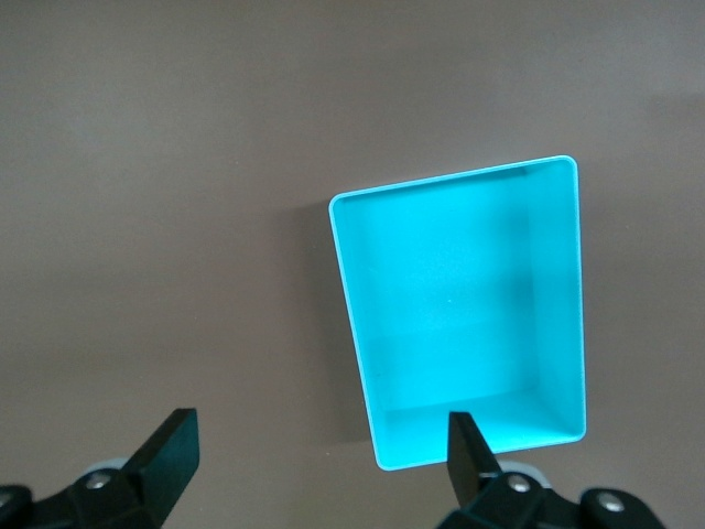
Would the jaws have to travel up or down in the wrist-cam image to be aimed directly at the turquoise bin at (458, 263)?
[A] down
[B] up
B

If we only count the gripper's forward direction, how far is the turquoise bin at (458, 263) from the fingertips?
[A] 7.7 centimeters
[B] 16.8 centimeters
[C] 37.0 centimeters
C

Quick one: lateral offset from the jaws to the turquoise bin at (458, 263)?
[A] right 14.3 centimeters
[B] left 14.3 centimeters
A

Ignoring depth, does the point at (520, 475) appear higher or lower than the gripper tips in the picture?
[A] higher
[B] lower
B

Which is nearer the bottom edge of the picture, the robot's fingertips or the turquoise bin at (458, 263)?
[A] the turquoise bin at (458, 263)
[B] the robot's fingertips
B

